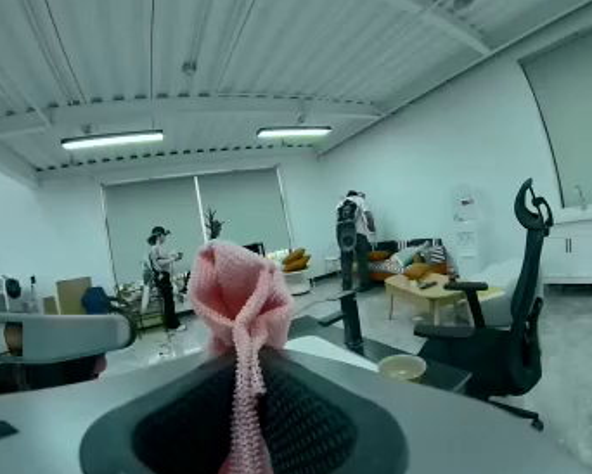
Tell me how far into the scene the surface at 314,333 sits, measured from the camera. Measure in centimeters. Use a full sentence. In this image, the depth of the surface at 314,333 is roughly 108.5 centimeters.
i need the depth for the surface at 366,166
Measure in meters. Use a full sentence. From the lens, the surface at 366,166 is about 4.812 meters away.
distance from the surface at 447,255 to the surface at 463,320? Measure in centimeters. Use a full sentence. Measured point to point, the surface at 447,255 and the surface at 463,320 are 156.9 centimeters apart.
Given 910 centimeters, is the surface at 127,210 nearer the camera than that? yes
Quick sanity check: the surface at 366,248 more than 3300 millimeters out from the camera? yes
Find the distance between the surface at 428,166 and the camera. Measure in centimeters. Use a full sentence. The surface at 428,166 has a depth from the camera of 378.1 centimeters.
